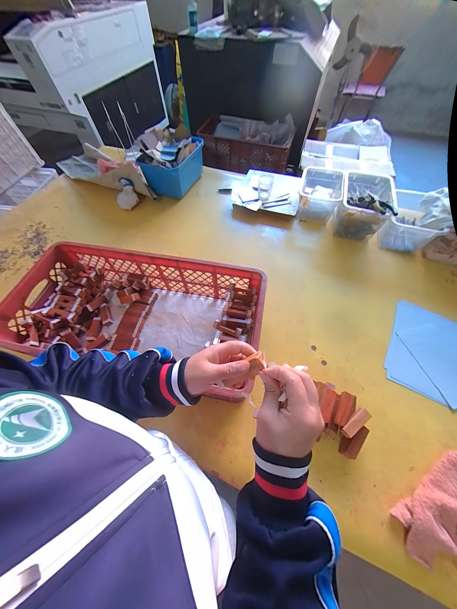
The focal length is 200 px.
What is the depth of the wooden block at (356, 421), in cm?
45.5
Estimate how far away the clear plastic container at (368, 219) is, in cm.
80.7
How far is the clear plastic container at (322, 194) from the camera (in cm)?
87.5
